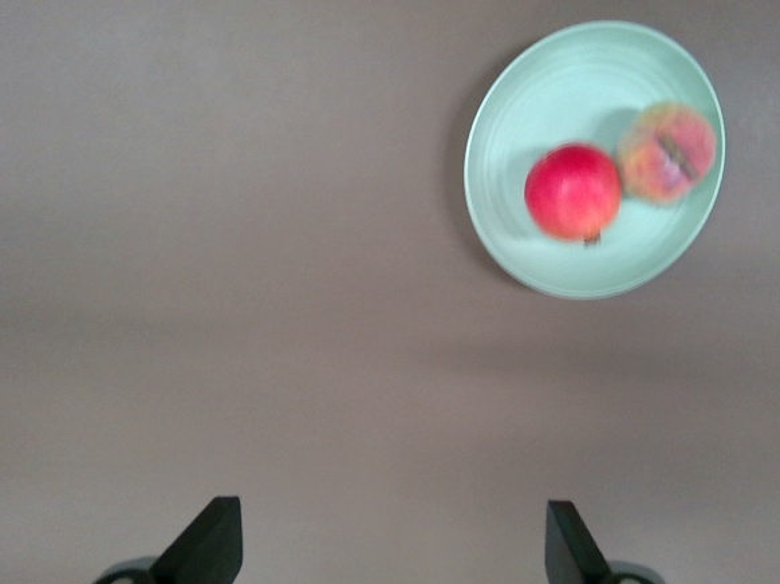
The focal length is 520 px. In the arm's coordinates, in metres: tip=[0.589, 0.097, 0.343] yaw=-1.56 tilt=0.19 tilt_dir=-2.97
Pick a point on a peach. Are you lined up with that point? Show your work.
Peach: pixel (665, 154)
Going straight down, the gripper lands at: (405, 278)
Offset right in the picture ~ 0.207 m
Offset up in the picture ~ 0.110 m
Picture right, in the arm's axes = (cos(yaw), sin(yaw)) = (cos(-1.56), sin(-1.56)) = (0.011, -1.000)
Picture up, in the arm's axes = (-sin(yaw), cos(yaw)) = (1.000, 0.011)
Move = offset right * picture right + offset up * picture up = 0.207 * (0.011, -1.000) + 0.110 * (1.000, 0.011) = (0.112, -0.206) m
New position = tip + move = (0.589, 0.097) + (0.112, -0.206) = (0.701, -0.109) m
Distance to move = sqrt(0.112**2 + (-0.206)**2) = 0.234 m
Lined up (within 0.02 m)? 0.234 >= 0.02, so no
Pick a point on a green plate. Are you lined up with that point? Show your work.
Green plate: pixel (582, 83)
Going straight down, the gripper lands at: (405, 278)
Offset right in the picture ~ 0.155 m
Offset up in the picture ~ 0.169 m
Picture right, in the arm's axes = (cos(yaw), sin(yaw)) = (cos(-1.56), sin(-1.56)) = (0.011, -1.000)
Picture up, in the arm's axes = (-sin(yaw), cos(yaw)) = (1.000, 0.011)
Move = offset right * picture right + offset up * picture up = 0.155 * (0.011, -1.000) + 0.169 * (1.000, 0.011) = (0.171, -0.153) m
New position = tip + move = (0.589, 0.097) + (0.171, -0.153) = (0.760, -0.056) m
Distance to move = sqrt(0.171**2 + (-0.153)**2) = 0.229 m
Lined up (within 0.02 m)? 0.229 >= 0.02, so no
